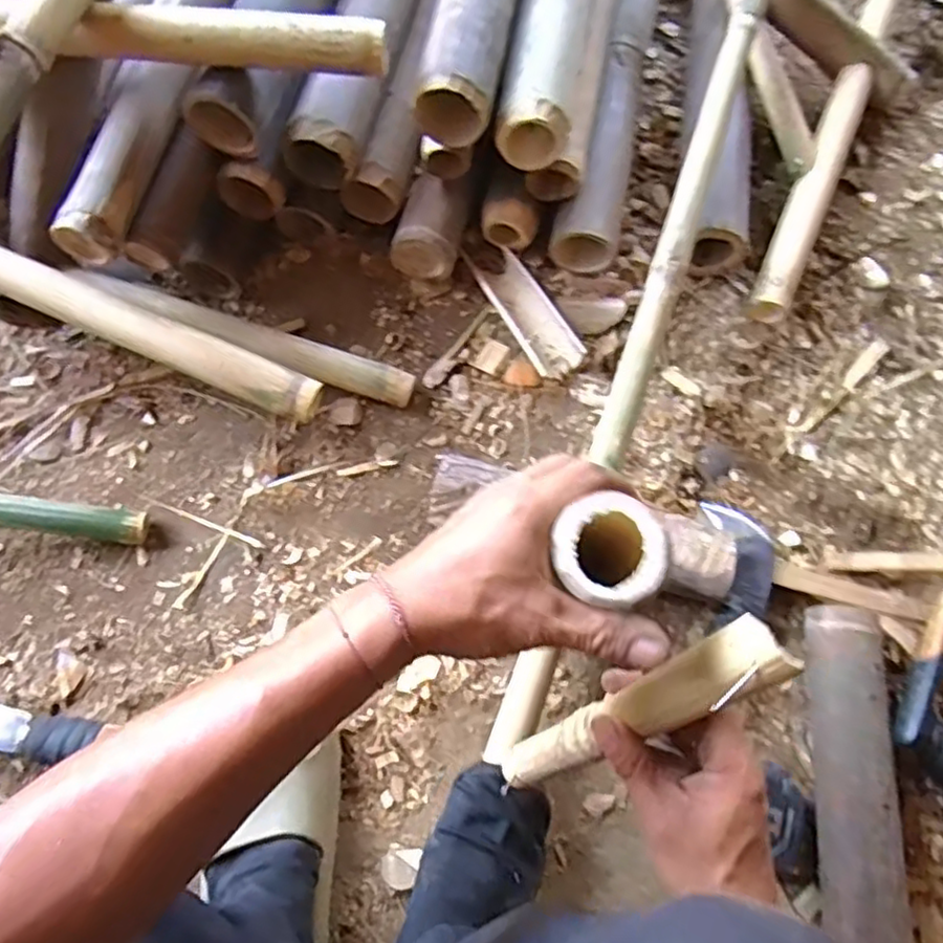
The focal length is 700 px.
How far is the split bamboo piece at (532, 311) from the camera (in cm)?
74.7
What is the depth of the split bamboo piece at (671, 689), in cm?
41.0
